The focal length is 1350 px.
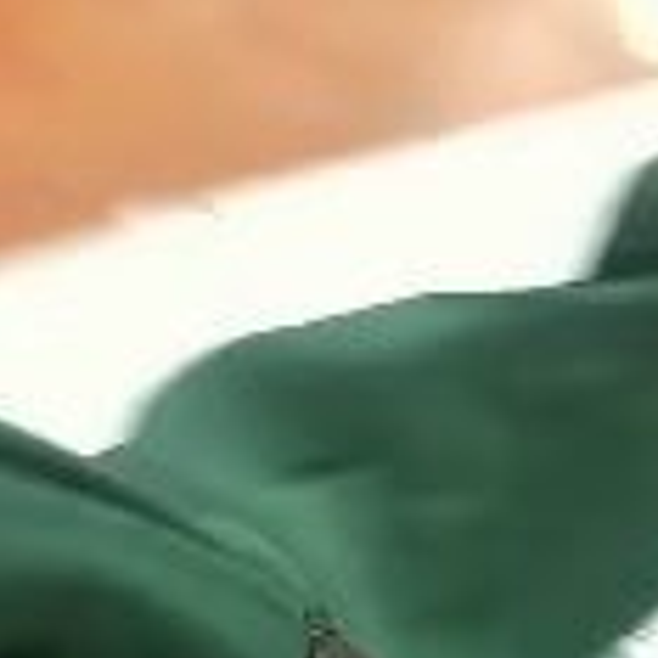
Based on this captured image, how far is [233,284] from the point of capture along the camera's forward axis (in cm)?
104.5

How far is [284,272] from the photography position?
109.5cm

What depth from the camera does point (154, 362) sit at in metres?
0.922

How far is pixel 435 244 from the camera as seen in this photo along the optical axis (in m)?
1.255

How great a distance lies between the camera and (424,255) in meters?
1.230

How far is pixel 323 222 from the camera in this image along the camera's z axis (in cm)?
118.5

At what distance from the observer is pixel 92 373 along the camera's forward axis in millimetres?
881

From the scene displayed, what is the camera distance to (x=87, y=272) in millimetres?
960

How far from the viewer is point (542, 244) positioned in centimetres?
134.3
